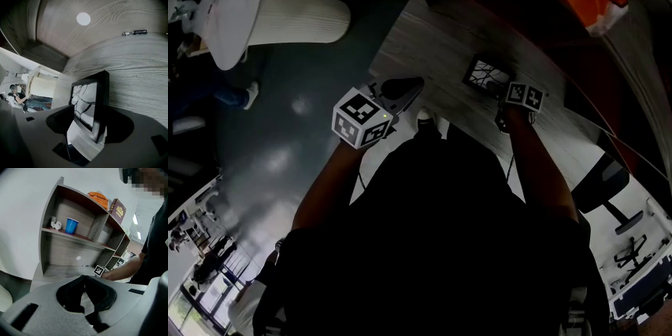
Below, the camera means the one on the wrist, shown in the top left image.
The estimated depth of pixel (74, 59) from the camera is 0.28 metres.
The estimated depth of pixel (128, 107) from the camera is 0.07 metres.
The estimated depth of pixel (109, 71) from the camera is 0.11 metres.
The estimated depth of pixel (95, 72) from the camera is 0.14 metres.
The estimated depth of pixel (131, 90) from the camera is 0.07 metres.
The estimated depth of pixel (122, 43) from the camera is 0.09 metres.
